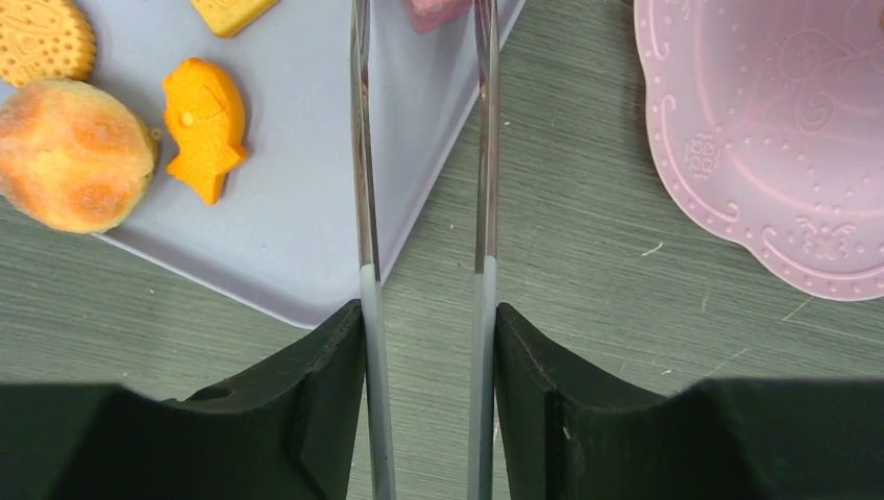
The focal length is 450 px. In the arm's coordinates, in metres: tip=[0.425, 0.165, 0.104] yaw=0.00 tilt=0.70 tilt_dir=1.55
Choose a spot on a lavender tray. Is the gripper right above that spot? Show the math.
Lavender tray: at (314, 251)
Spot straight below the gripper: (427, 260)
Error right in the image ≈ -0.058 m
Error up in the image ≈ 0.005 m
Image right, in the arm's axes = (cos(yaw), sin(yaw)) = (cos(0.00), sin(0.00)) = (1.000, 0.000)
Image up, in the arm's axes = (-sin(yaw), cos(yaw)) = (0.000, 1.000)
Move = error right * image right + error up * image up = -0.058 * (1.000, 0.000) + 0.005 * (0.000, 1.000) = (-0.058, 0.005) m
Goal = tip + move = (0.425, 0.165) + (-0.058, 0.005) = (0.367, 0.170) m
Distance to move = sqrt((-0.058)^2 + 0.005^2) = 0.058 m
Lined up (within 0.02 m)? 0.058 >= 0.02, so no
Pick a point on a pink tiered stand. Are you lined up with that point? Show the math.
Pink tiered stand: at (772, 136)
Spot straight below the gripper: (427, 260)
Error right in the image ≈ 0.171 m
Error up in the image ≈ 0.064 m
Image right, in the arm's axes = (cos(yaw), sin(yaw)) = (cos(0.00), sin(0.00)) = (1.000, 0.000)
Image up, in the arm's axes = (-sin(yaw), cos(yaw)) = (0.000, 1.000)
Move = error right * image right + error up * image up = 0.171 * (1.000, 0.000) + 0.064 * (0.000, 1.000) = (0.171, 0.064) m
Goal = tip + move = (0.425, 0.165) + (0.171, 0.064) = (0.596, 0.229) m
Distance to move = sqrt(0.171^2 + 0.064^2) = 0.183 m
Lined up (within 0.02 m)? 0.183 >= 0.02, so no
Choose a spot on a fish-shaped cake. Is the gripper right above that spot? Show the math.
Fish-shaped cake: at (202, 125)
Spot straight below the gripper: (427, 260)
Error right in the image ≈ -0.101 m
Error up in the image ≈ 0.066 m
Image right, in the arm's axes = (cos(yaw), sin(yaw)) = (cos(0.00), sin(0.00)) = (1.000, 0.000)
Image up, in the arm's axes = (-sin(yaw), cos(yaw)) = (0.000, 1.000)
Move = error right * image right + error up * image up = -0.101 * (1.000, 0.000) + 0.066 * (0.000, 1.000) = (-0.101, 0.066) m
Goal = tip + move = (0.425, 0.165) + (-0.101, 0.066) = (0.324, 0.231) m
Distance to move = sqrt((-0.101)^2 + 0.066^2) = 0.121 m
Lined up (within 0.02 m)? 0.121 >= 0.02, so no
